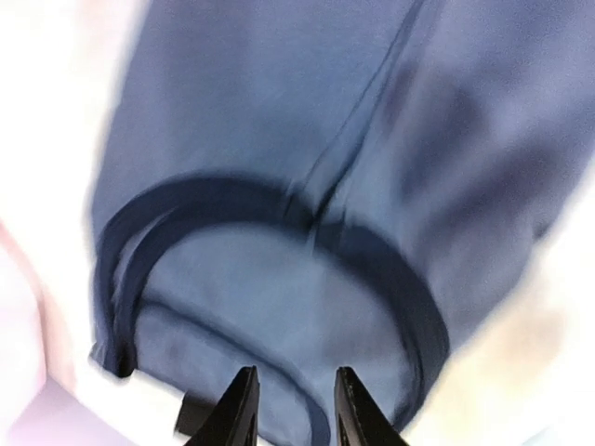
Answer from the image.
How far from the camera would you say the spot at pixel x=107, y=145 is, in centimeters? ~17.7 centimeters.
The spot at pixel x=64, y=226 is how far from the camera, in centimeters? ~21.5 centimeters.
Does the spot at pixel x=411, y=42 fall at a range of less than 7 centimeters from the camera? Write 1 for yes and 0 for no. 0
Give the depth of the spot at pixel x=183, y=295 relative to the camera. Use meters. ~0.202 meters.
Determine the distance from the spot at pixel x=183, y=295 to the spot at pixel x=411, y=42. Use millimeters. ~200 millimeters.
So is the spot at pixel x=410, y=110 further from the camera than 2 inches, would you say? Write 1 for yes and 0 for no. 1
